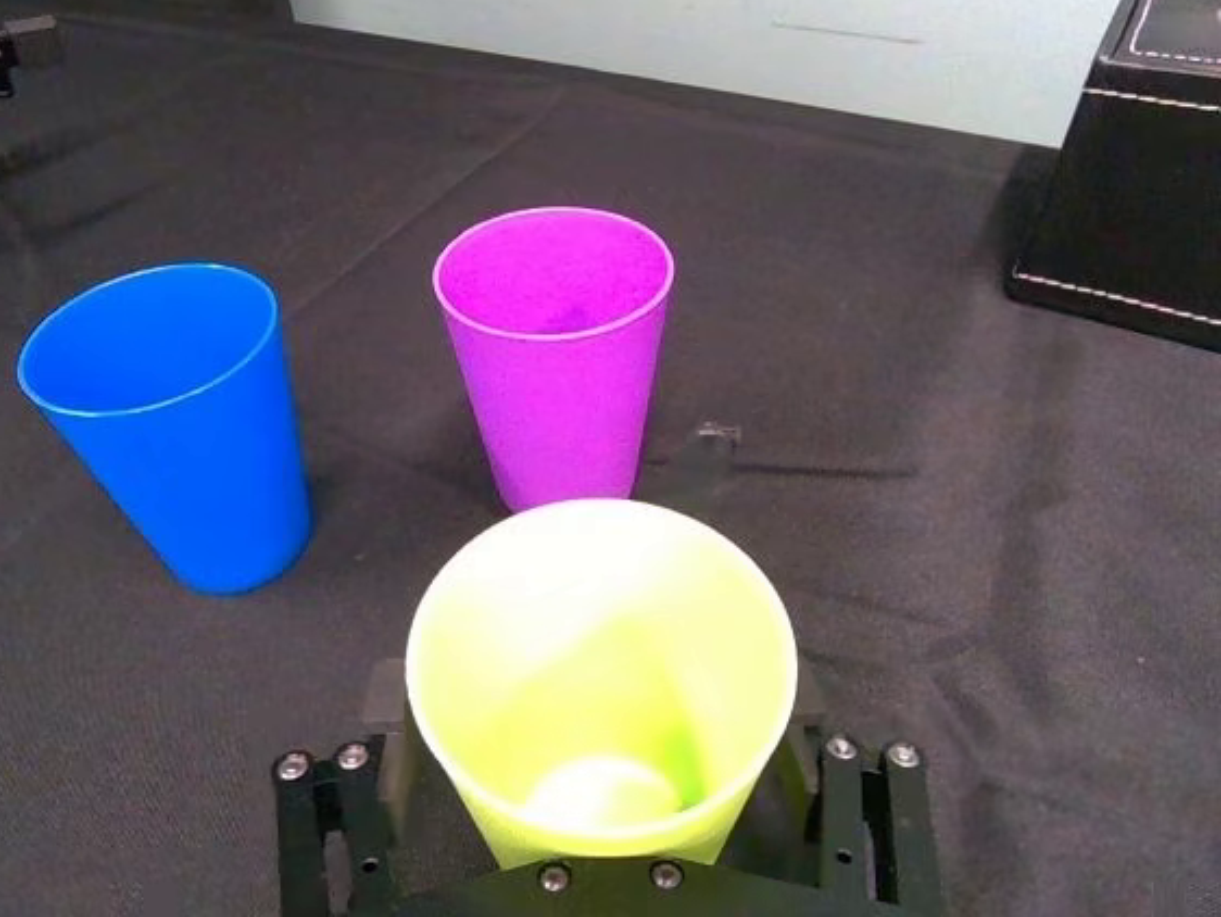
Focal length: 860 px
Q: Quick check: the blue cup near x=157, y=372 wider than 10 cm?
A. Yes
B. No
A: B. No
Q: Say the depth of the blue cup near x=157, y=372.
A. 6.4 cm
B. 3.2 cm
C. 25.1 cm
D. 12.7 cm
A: C. 25.1 cm
